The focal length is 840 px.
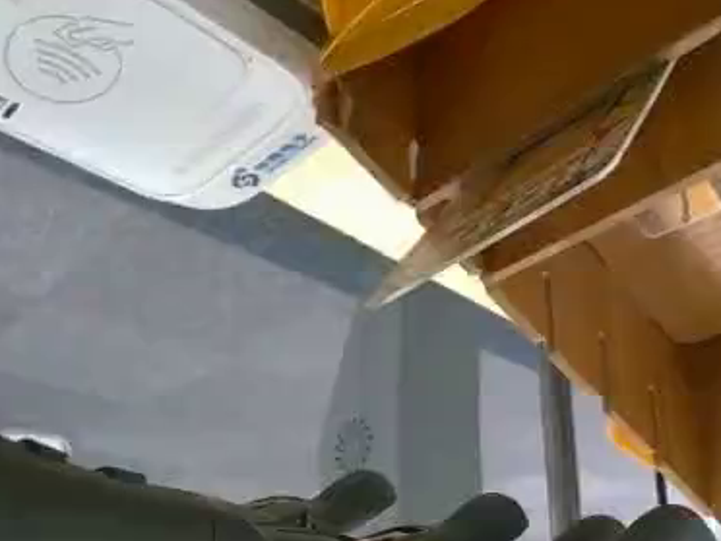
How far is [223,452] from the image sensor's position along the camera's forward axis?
293.8 cm

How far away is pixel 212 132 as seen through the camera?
259 mm

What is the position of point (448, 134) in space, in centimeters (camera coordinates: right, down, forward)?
(2.1, -3.1, 19.3)

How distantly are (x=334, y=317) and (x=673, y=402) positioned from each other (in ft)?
6.034

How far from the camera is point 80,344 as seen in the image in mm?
2199

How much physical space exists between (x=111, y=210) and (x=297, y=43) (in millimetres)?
1525

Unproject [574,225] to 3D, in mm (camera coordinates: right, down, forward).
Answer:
(48, -10, 183)

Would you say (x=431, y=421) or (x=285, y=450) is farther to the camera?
(x=285, y=450)

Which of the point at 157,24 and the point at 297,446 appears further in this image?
the point at 297,446

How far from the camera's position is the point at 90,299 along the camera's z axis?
2.001 meters

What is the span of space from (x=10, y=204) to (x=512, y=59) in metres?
1.652

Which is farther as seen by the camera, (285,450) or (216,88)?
(285,450)

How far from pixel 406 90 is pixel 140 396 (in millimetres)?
2416

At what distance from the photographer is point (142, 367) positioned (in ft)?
7.627

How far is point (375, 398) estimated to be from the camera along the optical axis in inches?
52.28

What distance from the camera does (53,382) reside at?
2402mm

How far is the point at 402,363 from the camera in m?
1.322
